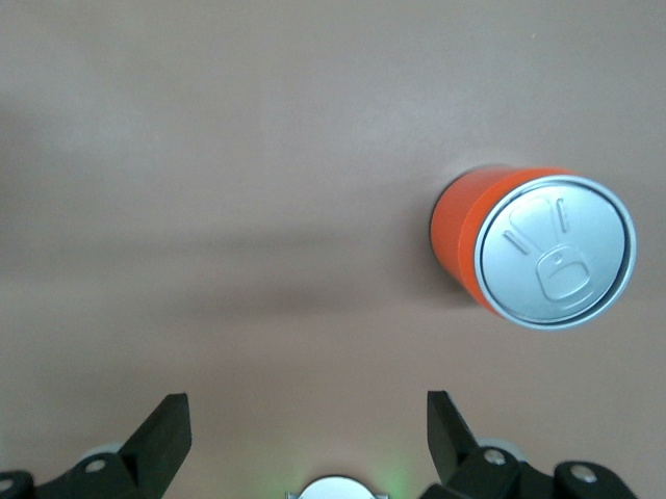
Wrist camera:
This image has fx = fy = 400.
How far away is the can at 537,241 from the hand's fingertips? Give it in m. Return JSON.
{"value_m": 0.341}
